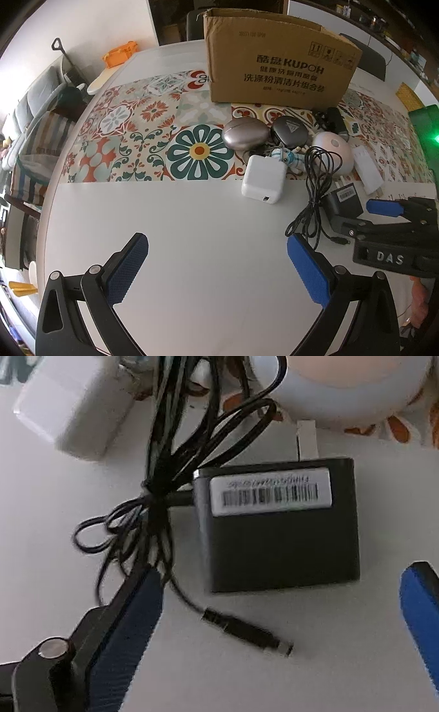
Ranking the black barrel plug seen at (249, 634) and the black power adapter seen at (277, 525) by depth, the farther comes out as the black barrel plug.
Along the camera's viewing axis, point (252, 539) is 12.5 cm out.
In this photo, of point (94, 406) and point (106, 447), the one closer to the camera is point (94, 406).
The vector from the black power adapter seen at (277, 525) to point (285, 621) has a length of 4.6 cm.
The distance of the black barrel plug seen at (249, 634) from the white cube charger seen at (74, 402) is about 11.3 cm.
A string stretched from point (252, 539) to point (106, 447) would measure 8.8 cm.
